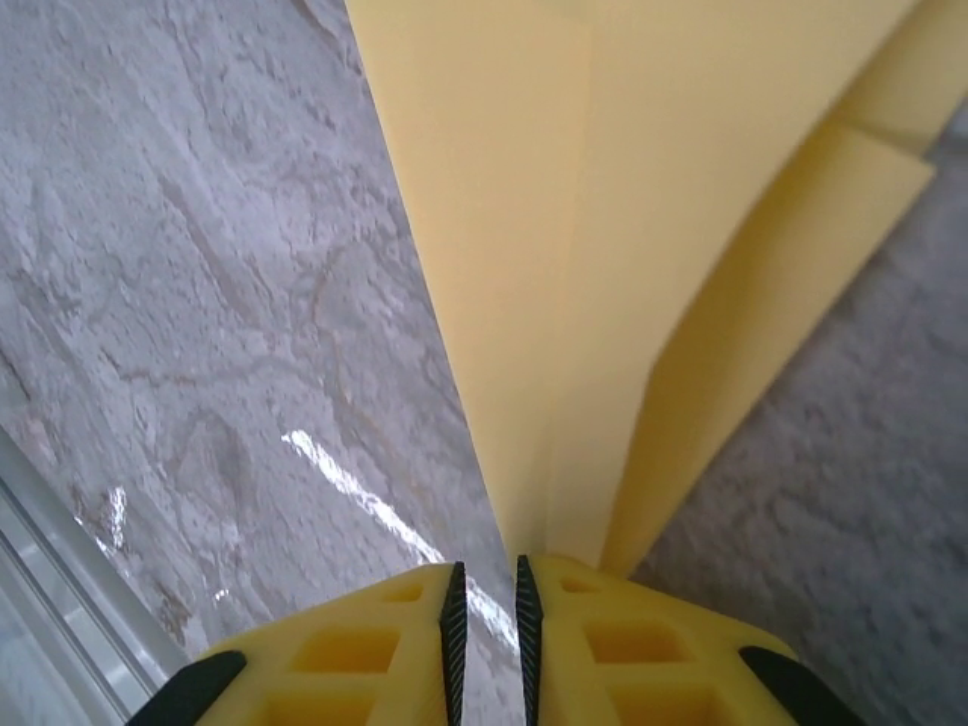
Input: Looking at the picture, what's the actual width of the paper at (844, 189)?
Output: 1.3 centimetres
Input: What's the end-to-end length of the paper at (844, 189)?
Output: 5.2 centimetres
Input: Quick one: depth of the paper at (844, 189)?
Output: 6.4 centimetres
